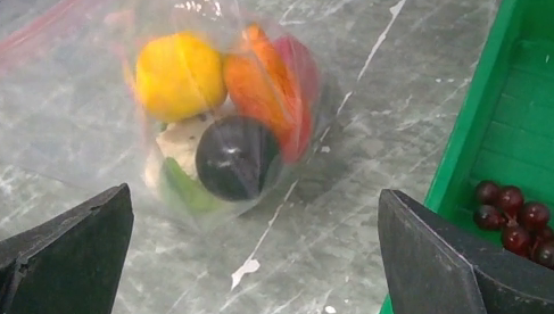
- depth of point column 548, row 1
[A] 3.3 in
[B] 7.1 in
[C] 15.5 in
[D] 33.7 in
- C
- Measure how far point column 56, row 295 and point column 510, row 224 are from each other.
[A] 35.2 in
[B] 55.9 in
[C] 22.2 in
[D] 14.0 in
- D
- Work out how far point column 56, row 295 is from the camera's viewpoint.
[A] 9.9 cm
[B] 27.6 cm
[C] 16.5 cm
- A
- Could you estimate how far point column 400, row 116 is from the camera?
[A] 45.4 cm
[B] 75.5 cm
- A
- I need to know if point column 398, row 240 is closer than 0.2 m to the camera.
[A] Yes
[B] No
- A
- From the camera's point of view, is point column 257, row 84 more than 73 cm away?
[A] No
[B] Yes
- A
